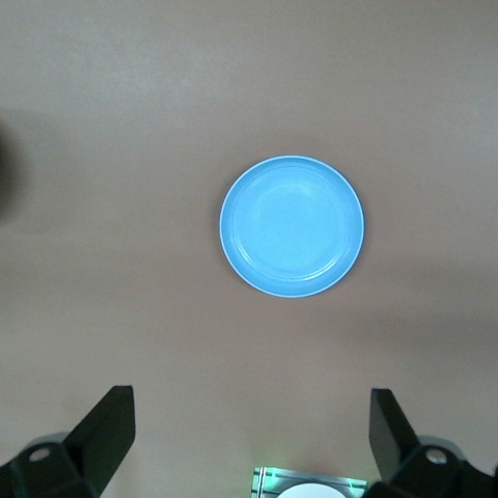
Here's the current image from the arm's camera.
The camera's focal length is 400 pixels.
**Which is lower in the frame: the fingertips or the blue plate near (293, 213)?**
the fingertips

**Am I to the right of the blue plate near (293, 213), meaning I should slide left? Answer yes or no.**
no

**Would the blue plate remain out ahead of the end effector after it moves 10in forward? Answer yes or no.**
yes

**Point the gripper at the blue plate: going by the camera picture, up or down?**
up

